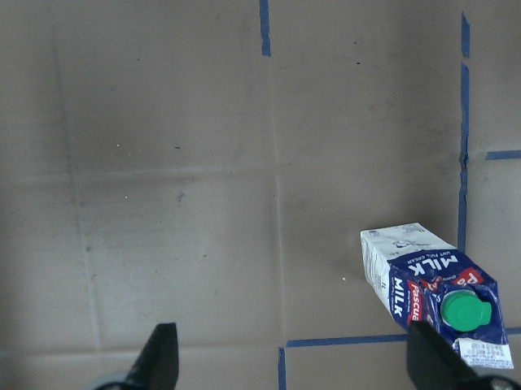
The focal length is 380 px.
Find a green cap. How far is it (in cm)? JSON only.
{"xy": [464, 312], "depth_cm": 29.5}
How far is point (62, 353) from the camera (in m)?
0.51
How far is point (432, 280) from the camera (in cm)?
32.8
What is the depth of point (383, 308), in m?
0.49
